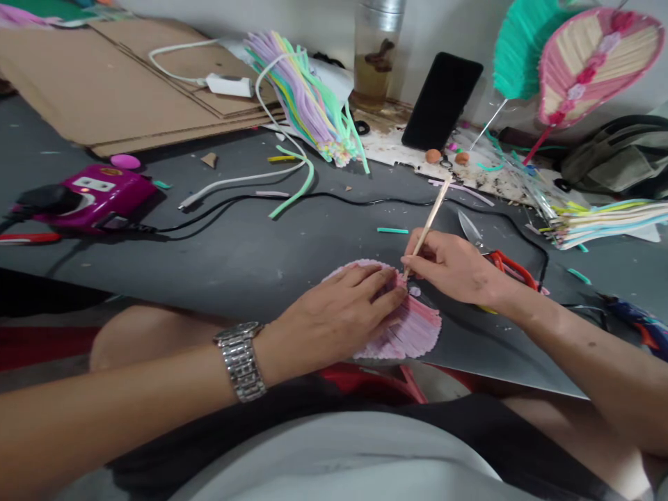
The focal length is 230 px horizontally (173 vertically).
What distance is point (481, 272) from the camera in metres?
0.17

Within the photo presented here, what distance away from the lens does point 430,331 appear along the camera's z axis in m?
0.24

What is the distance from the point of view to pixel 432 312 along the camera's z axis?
24.9 centimetres

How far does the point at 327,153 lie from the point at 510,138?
1.200 ft

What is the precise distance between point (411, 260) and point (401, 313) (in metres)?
0.09

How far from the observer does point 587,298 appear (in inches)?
9.77

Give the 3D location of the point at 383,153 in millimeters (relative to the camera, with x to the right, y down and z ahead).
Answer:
(87, -221, 379)

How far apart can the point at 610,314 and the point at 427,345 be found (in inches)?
11.44

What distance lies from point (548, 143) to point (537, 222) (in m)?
0.25

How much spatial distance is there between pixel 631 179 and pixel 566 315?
0.38 metres

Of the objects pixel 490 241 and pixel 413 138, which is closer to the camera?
pixel 490 241

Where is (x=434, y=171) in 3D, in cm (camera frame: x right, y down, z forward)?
(17.2, -18.1, 35.6)

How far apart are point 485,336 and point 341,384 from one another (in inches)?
11.93

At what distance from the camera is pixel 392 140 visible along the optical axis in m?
0.40

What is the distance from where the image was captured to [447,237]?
0.656ft

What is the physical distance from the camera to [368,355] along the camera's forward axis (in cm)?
23.6

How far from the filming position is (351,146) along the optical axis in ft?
1.12

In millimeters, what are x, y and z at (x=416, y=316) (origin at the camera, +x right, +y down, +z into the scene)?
(96, 102, 248)

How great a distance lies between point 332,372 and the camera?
0.46 m
